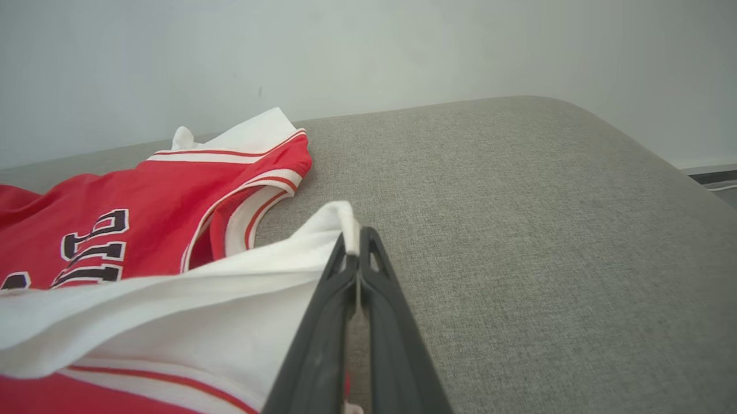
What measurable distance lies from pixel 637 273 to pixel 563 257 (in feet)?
0.130

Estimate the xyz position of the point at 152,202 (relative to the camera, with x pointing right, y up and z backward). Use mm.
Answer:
(-149, 18, -190)

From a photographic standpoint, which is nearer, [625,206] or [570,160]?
[625,206]

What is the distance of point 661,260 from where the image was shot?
0.161 meters

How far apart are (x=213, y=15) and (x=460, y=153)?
41.0 centimetres

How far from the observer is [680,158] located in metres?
0.582

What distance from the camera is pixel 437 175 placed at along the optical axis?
228 millimetres

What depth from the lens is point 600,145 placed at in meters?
0.266

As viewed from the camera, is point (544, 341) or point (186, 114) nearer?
point (544, 341)

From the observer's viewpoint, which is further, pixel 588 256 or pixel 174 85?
pixel 174 85

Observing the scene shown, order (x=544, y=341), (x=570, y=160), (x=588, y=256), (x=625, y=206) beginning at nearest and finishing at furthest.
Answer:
(x=544, y=341) → (x=588, y=256) → (x=625, y=206) → (x=570, y=160)

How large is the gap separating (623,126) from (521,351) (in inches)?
24.80

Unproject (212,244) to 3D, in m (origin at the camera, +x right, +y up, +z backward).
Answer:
(-0.091, -0.009, -0.160)

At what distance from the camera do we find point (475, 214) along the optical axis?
0.193 m

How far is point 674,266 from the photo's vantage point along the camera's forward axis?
0.157 m

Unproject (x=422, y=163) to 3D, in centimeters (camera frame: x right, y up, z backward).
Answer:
(4.4, 5.6, -24.2)

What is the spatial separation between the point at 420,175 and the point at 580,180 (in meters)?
0.125

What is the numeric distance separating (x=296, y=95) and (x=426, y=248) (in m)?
0.411

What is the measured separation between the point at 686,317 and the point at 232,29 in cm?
56.2

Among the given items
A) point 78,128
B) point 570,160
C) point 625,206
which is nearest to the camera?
point 625,206

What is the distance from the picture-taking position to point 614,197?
0.205m

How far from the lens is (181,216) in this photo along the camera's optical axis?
0.628 feet

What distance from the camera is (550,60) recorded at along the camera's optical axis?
0.448 meters
